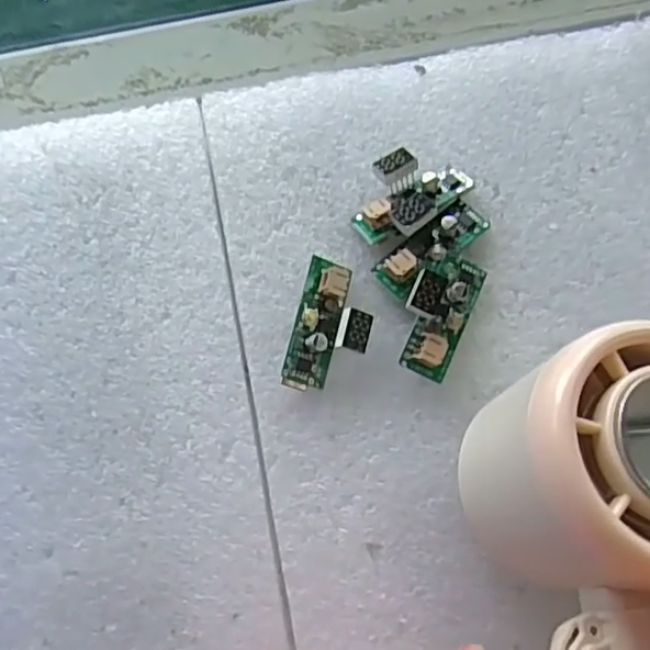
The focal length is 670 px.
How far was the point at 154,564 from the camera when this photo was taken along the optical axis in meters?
0.188

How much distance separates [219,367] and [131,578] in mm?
64

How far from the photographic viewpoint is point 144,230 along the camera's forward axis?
0.700ft

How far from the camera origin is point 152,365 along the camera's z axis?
0.202m

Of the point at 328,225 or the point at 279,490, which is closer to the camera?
the point at 279,490

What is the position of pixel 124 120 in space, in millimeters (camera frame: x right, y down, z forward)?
(-67, -68, 223)

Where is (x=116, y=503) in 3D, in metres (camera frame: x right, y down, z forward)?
(-0.059, 0.051, 0.192)

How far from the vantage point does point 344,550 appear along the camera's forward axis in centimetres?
18.7

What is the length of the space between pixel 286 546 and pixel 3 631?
0.259ft

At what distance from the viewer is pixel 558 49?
0.231 m

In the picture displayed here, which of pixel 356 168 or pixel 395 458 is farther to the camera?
pixel 356 168

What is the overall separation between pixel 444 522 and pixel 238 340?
0.261ft

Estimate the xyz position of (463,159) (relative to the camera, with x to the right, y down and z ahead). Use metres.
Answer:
(0.045, -0.054, 0.220)

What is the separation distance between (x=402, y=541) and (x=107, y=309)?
11.2cm

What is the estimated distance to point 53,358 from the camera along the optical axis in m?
0.203

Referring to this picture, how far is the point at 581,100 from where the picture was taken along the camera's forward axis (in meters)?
0.226

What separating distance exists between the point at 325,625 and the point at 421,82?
173 mm

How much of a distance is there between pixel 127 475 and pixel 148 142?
107 mm

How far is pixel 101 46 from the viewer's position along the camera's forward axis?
0.273 m

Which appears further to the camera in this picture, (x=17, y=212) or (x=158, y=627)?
(x=17, y=212)

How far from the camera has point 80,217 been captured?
8.44 inches
